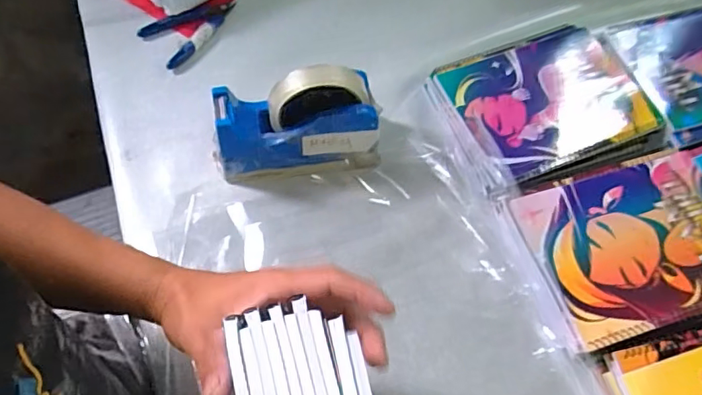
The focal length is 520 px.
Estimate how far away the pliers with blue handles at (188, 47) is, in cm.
61.0
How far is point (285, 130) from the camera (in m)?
0.458
